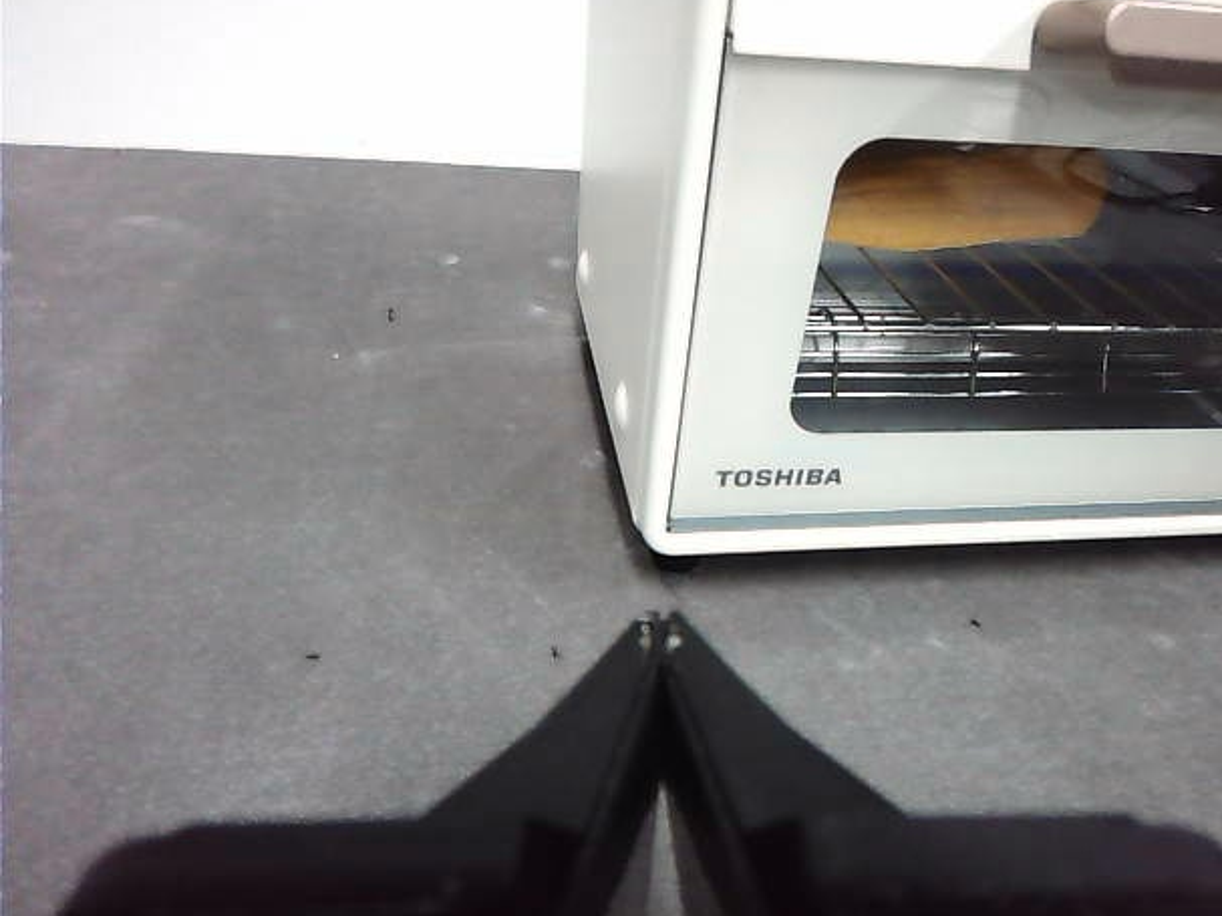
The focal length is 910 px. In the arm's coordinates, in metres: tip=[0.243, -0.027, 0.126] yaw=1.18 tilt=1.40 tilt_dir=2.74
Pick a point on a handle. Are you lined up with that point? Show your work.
Handle: at (1182, 39)
Where the gripper would land if lowered straight down: below the image
Gap right in the image: about 0.104 m
Gap up in the image: about 0.123 m
Image right, in the arm's axes = (cos(yaw), sin(yaw)) = (cos(1.18), sin(1.18)) = (0.381, 0.925)
Image up, in the arm's axes = (-sin(yaw), cos(yaw)) = (-0.925, 0.381)
Move = gap right * image right + gap up * image up = 0.104 * (0.381, 0.925) + 0.123 * (-0.925, 0.381) = (-0.074, 0.143) m
Goal = tip + move = (0.243, -0.027) + (-0.074, 0.143) = (0.169, 0.116) m
Length of the move = sqrt((-0.074)^2 + 0.143^2) = 0.161 m
Lined up (within 0.02 m)? 0.161 >= 0.02, so no
